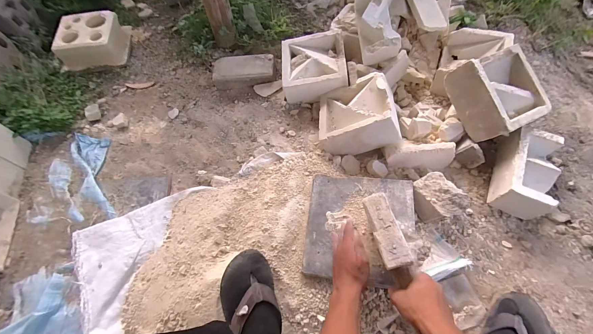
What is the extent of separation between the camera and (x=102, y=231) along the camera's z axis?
0.716 metres

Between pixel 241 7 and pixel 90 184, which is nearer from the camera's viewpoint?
pixel 90 184

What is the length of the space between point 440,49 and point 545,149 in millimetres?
461

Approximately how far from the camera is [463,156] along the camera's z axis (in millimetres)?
723

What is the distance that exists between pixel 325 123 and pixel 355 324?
513mm

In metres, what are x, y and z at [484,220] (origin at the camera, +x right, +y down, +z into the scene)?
(0.476, 0.135, 0.679)

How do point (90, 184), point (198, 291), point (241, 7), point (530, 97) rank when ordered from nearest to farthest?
point (198, 291), point (530, 97), point (90, 184), point (241, 7)

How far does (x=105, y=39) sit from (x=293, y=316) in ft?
3.924

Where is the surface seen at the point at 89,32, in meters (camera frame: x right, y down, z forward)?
(-0.814, -0.530, 1.069)

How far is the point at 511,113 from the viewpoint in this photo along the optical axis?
673 millimetres

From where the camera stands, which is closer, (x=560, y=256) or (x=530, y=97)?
(x=560, y=256)

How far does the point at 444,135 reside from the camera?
28.98 inches

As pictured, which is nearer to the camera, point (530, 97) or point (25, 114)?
point (530, 97)

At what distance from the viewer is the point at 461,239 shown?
658 mm

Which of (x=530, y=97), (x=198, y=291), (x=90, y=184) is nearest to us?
(x=198, y=291)

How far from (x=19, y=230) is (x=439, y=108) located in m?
1.253

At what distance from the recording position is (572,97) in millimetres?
814

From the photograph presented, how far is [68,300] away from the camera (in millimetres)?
637

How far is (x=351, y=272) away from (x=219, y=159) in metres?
0.524

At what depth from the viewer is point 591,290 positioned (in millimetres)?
578

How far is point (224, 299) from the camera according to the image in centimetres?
55.7

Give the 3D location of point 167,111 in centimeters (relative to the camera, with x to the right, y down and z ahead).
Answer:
(-45.1, -19.5, 94.8)
